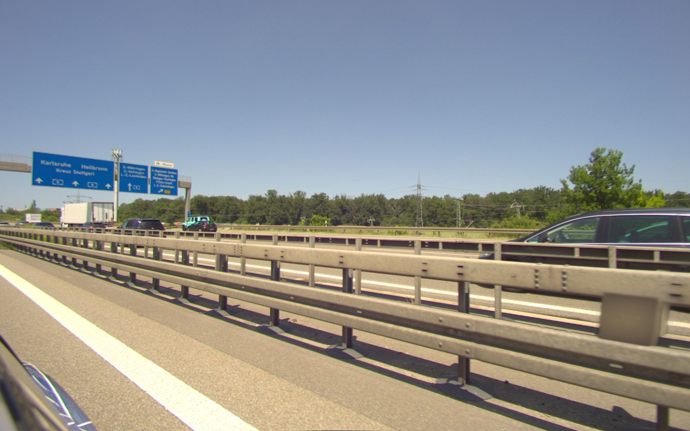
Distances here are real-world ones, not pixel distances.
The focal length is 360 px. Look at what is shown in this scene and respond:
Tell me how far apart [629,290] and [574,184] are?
3118cm

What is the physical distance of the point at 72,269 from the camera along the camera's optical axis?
11389 mm

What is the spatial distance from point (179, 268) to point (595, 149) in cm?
2925

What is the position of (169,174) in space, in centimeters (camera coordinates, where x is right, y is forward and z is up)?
(-2695, 5684, 617)

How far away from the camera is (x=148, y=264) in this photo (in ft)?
43.5

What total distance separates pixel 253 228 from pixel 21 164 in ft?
95.5

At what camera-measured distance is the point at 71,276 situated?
32.6 ft

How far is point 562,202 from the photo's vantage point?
27798mm

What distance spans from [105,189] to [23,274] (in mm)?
46512

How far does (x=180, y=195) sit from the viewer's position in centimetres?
5795

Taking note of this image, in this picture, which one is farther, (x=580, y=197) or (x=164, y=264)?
(x=580, y=197)

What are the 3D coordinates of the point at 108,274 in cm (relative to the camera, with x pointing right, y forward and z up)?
(-669, 1040, -170)

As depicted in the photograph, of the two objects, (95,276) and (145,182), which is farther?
(145,182)

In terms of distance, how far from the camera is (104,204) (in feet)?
159

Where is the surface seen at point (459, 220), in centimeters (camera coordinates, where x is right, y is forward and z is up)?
(1987, 5934, -100)

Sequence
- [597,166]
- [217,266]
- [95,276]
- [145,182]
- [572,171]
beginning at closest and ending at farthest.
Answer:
[95,276], [217,266], [597,166], [572,171], [145,182]

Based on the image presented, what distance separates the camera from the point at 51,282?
8.81 m

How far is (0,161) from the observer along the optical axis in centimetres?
4309

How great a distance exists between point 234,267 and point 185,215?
170ft

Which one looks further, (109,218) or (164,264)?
(109,218)

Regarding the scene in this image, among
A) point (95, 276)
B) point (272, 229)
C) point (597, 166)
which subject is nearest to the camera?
point (95, 276)

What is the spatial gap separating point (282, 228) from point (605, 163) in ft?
99.8

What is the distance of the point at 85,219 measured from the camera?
51.2 m
